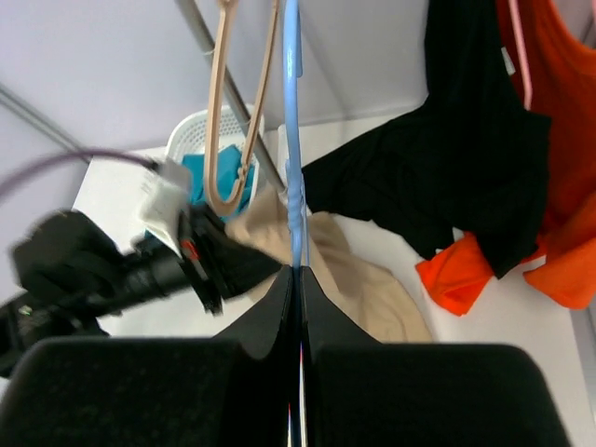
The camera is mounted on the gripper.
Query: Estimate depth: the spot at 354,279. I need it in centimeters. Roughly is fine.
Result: roughly 64 cm
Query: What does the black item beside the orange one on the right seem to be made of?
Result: Fabric.
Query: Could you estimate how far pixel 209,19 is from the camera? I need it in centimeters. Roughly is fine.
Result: roughly 63 cm
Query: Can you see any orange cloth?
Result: Yes, on the right side.
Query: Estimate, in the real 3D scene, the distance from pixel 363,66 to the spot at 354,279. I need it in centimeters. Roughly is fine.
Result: roughly 41 cm
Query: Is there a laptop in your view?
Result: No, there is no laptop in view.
